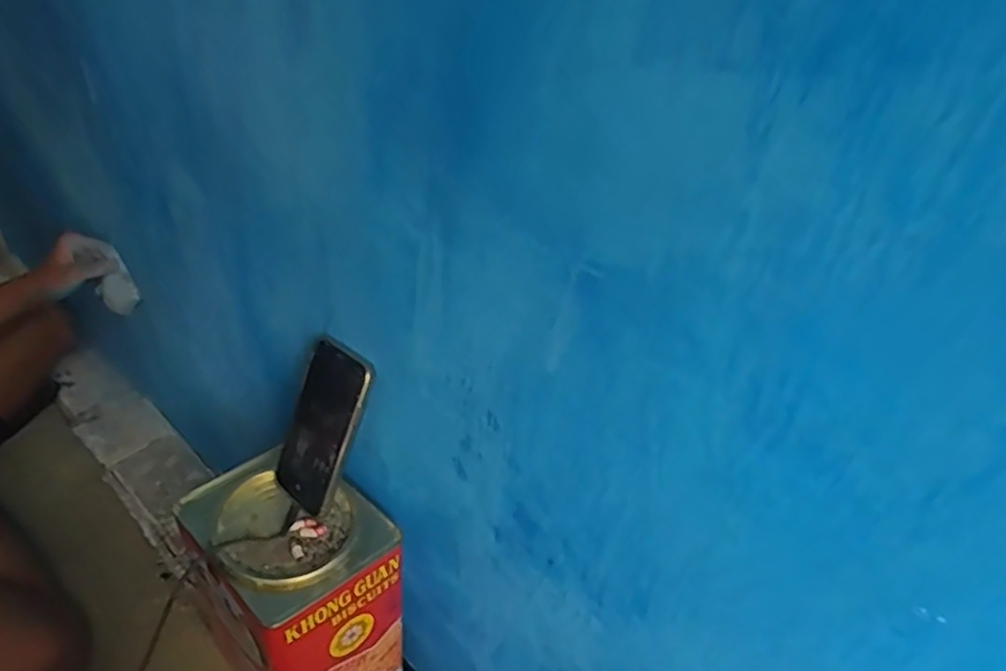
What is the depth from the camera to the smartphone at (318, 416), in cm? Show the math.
Edges: (349, 349), (298, 506)
Real size across the view ≈ 13.9 cm
Apparent size = √((349 - 298)² + (506 - 349)²) = 165 px
Focal length ≈ 690 px
Depth = focal length · real size / apparent size = 690 · 13.9 / 165 = 58.1 cm
